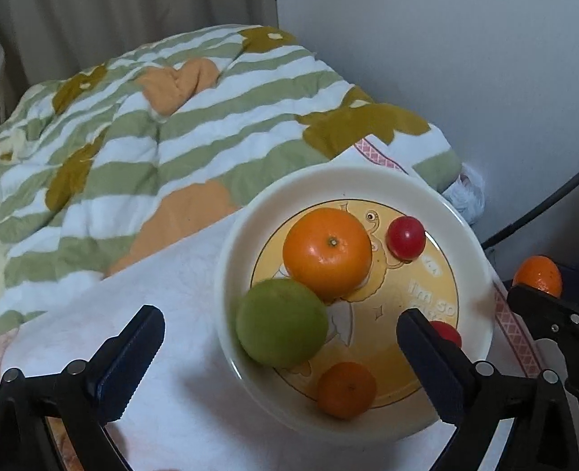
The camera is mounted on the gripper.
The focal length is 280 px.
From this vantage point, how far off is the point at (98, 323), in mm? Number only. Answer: 176
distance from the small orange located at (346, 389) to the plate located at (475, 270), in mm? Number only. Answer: 137
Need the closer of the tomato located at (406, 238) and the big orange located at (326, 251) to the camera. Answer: big orange
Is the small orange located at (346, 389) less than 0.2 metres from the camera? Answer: Yes
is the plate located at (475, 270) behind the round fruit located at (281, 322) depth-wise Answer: Yes
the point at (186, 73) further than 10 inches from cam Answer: Yes
